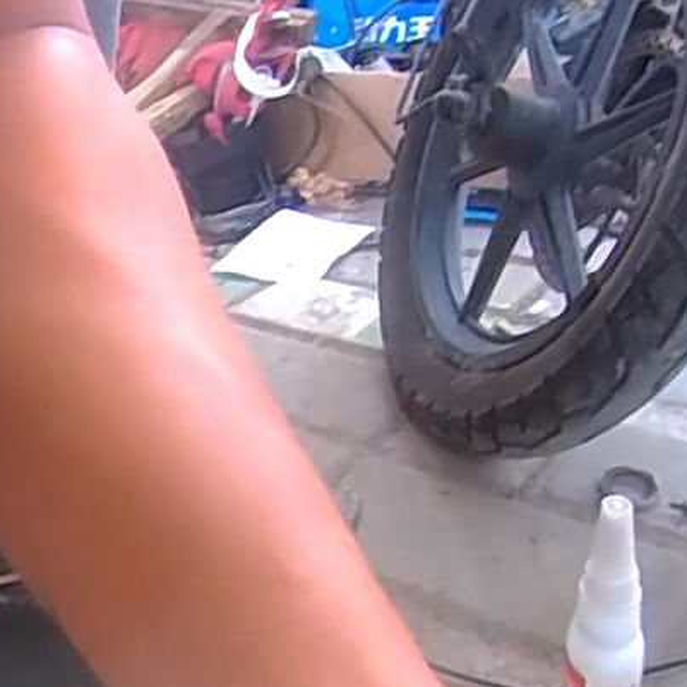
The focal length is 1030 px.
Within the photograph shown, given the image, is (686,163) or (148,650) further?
(686,163)

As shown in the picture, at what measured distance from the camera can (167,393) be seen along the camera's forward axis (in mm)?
221

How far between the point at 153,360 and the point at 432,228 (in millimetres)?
473

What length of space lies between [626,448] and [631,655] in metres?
0.23

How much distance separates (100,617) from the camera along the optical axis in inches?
8.10

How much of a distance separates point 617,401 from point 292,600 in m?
0.30

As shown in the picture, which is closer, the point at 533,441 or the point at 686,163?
the point at 686,163

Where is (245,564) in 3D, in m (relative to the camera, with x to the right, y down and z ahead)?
(-0.019, 0.043, 0.201)

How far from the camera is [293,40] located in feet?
3.12

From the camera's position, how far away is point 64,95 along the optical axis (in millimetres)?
258

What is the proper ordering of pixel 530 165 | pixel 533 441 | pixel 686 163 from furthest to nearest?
pixel 530 165 > pixel 533 441 > pixel 686 163

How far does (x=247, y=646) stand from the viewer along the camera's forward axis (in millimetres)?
195

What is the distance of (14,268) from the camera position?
0.23m

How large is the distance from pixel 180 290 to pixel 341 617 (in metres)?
0.09

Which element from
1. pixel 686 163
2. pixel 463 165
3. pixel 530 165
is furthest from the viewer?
pixel 463 165

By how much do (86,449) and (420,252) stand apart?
0.48 meters

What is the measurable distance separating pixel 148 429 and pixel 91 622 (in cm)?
4.0

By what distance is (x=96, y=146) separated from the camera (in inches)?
10.05

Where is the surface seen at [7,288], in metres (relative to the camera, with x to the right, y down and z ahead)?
(-0.075, -0.012, 0.231)

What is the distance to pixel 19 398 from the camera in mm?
222

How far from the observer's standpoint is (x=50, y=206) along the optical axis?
0.24m

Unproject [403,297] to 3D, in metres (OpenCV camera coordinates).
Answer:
(0.039, -0.030, 0.666)

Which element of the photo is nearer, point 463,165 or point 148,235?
point 148,235
